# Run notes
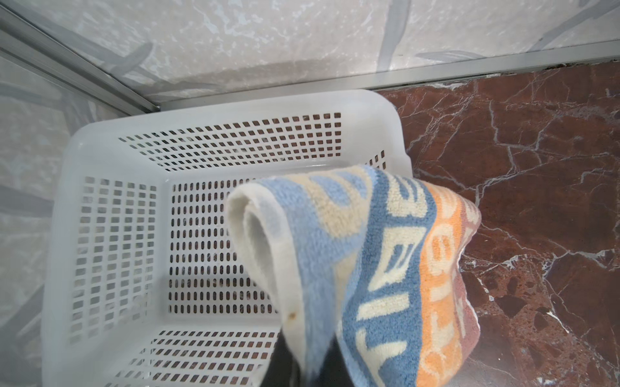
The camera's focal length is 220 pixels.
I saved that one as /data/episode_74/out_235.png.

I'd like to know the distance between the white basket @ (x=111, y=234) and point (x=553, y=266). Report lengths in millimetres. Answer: 525 millimeters
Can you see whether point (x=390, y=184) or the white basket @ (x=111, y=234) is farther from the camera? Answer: the white basket @ (x=111, y=234)
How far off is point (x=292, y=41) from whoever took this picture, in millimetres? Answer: 270 millimeters
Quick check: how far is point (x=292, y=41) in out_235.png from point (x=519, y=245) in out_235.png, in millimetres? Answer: 360 millimeters
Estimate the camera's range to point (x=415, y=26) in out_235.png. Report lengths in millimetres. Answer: 260 millimeters
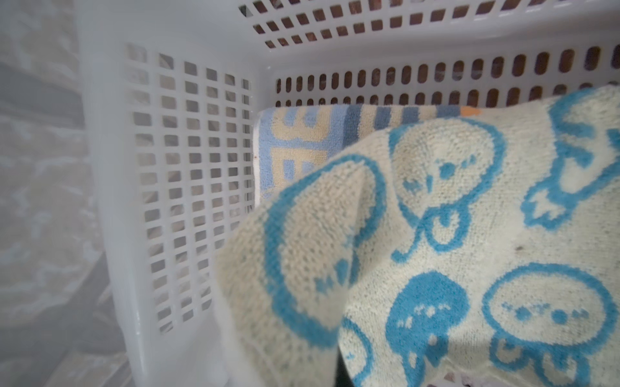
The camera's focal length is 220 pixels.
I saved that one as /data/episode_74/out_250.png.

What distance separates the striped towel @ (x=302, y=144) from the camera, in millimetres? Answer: 146 millimeters
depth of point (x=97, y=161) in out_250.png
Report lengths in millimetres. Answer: 114 millimeters
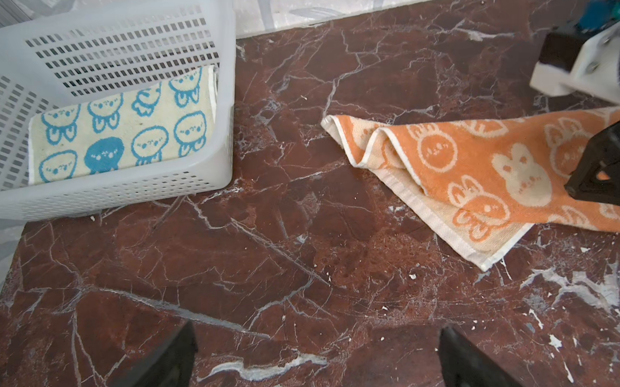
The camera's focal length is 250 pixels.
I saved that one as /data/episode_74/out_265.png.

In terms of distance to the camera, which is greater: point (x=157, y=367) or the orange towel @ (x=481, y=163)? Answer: the orange towel @ (x=481, y=163)
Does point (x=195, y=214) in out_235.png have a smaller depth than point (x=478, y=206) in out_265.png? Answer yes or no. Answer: no
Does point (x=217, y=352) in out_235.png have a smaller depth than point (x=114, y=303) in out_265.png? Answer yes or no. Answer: yes
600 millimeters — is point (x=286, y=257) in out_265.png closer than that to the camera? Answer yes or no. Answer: yes
